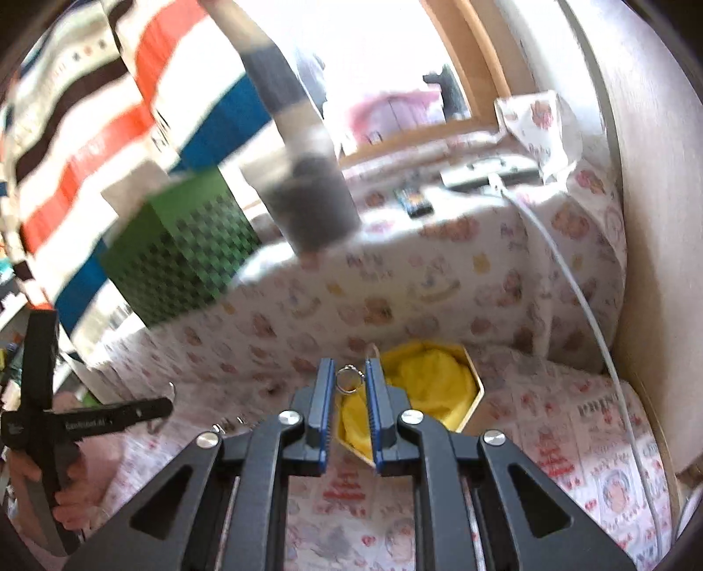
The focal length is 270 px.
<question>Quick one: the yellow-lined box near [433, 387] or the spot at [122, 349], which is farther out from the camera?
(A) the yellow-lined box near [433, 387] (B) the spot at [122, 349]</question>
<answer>B</answer>
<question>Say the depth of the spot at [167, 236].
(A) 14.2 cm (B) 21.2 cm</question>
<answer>B</answer>
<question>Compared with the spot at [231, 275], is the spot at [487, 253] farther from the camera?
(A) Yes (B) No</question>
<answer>B</answer>
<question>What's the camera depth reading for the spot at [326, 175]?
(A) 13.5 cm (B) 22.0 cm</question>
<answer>B</answer>
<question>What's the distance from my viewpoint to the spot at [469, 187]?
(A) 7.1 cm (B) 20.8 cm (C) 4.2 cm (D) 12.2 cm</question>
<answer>B</answer>
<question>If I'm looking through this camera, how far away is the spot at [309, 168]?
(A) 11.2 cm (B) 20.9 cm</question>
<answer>B</answer>
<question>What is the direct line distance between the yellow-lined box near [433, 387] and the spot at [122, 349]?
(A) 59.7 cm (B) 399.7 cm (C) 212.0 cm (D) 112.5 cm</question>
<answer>A</answer>
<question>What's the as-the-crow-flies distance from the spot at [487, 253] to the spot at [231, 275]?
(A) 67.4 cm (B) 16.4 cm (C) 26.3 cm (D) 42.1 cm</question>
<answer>C</answer>
